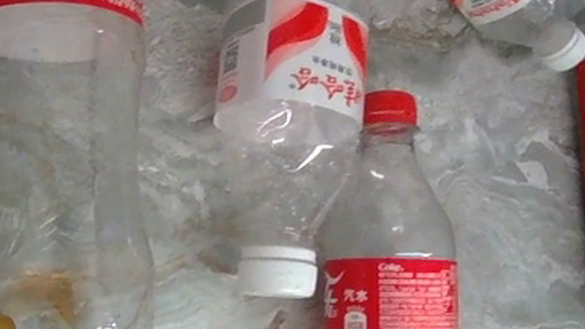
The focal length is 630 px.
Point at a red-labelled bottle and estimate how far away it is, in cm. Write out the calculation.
Location: (393, 281)
Edge pixels: (326, 294), (458, 293)
Size in pixels = sqrt((458 - 326)^2 + (294 - 293)^2) = 132 px
Real size ≈ 5.8 cm
Distance from the camera = focal length * real size / size in pixels = 630 * 5.8 / 132 = 27.7 cm
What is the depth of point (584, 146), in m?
0.467
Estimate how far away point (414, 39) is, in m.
0.396
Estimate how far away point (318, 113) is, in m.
0.254
